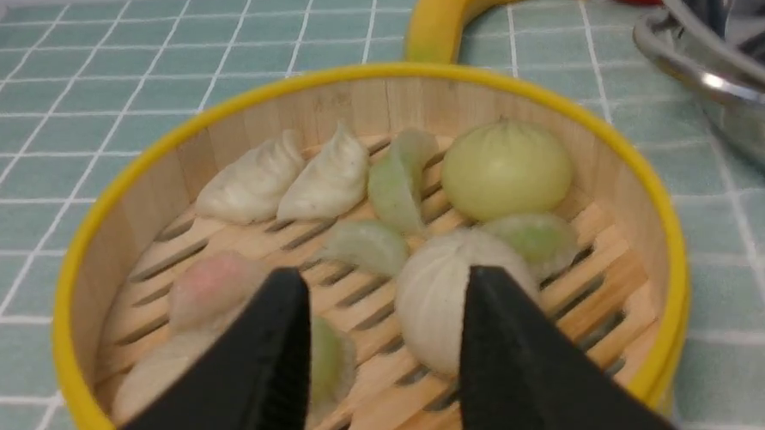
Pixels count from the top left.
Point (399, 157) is 3.6cm above the tabletop.
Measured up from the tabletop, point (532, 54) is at 0.0cm.
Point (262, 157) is 3.2cm above the tabletop.
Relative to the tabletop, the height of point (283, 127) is 3.5cm.
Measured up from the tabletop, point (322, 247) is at 1.7cm.
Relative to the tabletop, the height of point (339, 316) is 1.9cm.
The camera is 25.5cm above the tabletop.
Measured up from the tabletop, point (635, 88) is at 0.0cm.
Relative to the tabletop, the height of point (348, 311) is 1.9cm.
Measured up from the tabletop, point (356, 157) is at 2.8cm.
